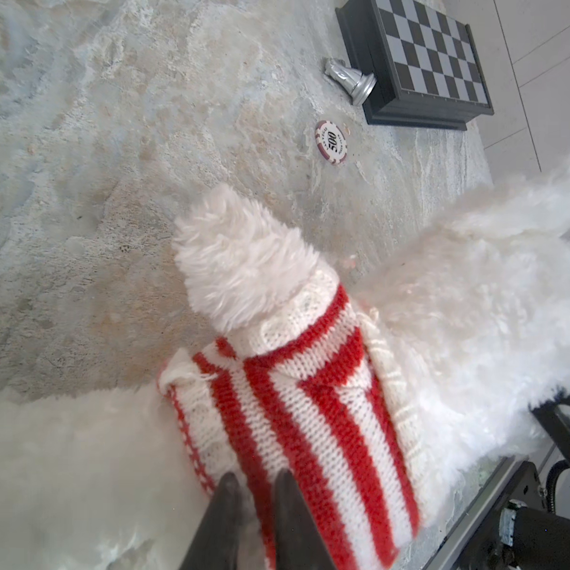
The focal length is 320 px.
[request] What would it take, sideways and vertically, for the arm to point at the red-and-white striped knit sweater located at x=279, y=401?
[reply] Just 0.8 cm to the right and 2.0 cm up.
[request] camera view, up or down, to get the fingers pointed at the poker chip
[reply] Up, toward the poker chip.
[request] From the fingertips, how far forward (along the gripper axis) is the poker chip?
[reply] 28.6 cm forward.
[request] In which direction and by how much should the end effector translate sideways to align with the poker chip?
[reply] Approximately 7.7 cm to the right.
